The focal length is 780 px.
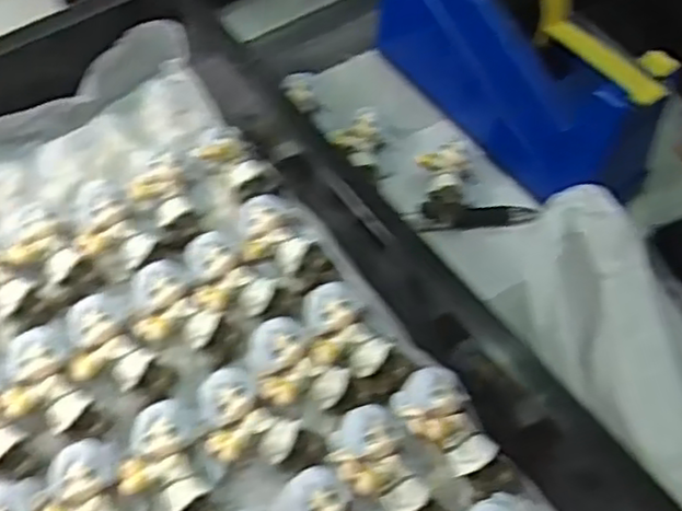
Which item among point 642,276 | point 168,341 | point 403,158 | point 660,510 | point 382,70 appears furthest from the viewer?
point 382,70

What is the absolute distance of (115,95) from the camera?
1.589 feet

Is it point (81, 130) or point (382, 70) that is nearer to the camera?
point (81, 130)

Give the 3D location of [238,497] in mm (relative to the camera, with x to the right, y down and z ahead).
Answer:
(-48, 113, 368)

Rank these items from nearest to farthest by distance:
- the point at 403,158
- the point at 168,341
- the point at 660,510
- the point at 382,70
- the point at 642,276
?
the point at 660,510
the point at 642,276
the point at 168,341
the point at 403,158
the point at 382,70

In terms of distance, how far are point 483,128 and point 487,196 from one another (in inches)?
1.76

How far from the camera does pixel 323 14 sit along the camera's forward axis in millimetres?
578

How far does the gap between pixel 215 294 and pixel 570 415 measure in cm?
18.1

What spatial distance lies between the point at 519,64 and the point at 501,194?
0.283ft

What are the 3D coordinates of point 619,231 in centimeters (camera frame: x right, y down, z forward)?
(13.0, -1.1, 36.8)

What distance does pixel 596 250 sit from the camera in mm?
372

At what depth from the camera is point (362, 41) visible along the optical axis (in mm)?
561

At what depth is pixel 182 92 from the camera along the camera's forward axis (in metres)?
0.49

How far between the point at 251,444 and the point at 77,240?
147 millimetres

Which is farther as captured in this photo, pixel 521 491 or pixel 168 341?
pixel 168 341

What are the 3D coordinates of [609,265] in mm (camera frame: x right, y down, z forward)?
(124, 4, 364)

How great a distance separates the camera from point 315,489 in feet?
1.11

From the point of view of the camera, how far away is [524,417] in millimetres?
347

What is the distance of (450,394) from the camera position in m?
0.37

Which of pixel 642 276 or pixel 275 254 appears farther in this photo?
pixel 275 254

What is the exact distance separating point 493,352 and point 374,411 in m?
0.06

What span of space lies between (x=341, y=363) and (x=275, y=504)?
0.243ft

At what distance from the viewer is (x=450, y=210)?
0.47 metres
